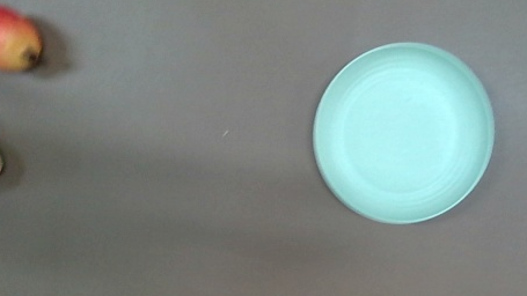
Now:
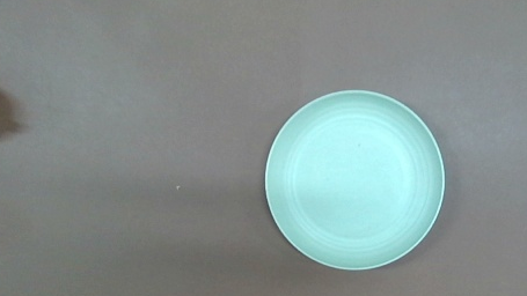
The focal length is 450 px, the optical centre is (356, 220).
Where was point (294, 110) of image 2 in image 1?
[346, 61]
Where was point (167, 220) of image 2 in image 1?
[213, 164]
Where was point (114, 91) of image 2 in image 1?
[166, 33]
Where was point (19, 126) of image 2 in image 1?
[71, 64]
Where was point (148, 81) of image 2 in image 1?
[202, 24]
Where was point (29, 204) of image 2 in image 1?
[79, 141]
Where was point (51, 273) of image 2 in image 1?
[97, 211]
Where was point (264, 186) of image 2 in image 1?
[312, 136]
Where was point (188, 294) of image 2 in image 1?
[230, 238]
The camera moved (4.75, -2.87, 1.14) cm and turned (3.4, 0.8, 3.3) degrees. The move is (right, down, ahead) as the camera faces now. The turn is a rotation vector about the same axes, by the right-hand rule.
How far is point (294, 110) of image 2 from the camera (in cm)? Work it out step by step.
Same point in image 1: (346, 61)
Lens distortion: small
Corrected for the turn = (346, 61) rotated by (-3.4, -0.8, -3.3) degrees = (332, 91)
Disparity in x = 332 - 294 = 38 px
Pixels from centre = 332 - 356 = -24 px
Depth = (focal length * move right - pixels from centre * move ahead) / disparity = (450 * 4.75 - (-24) * 1.14) / 38 = (2137.5 - (-27.36)) / 38 = 2164.86 / 38 = 57.0 cm
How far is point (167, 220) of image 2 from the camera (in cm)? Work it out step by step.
Same point in image 1: (213, 164)
Lens distortion: small
Corrected for the turn = (213, 164) rotated by (-3.4, -0.8, -3.3) degrees = (205, 199)
Disparity in x = 205 - 167 = 38 px
Pixels from centre = 205 - 356 = -151 px
Depth = (focal length * move right - pixels from centre * move ahead) / disparity = (450 * 4.75 - (-151) * 1.14) / 38 = (2137.5 - (-172.14)) / 38 = 2309.64 / 38 = 60.8 cm
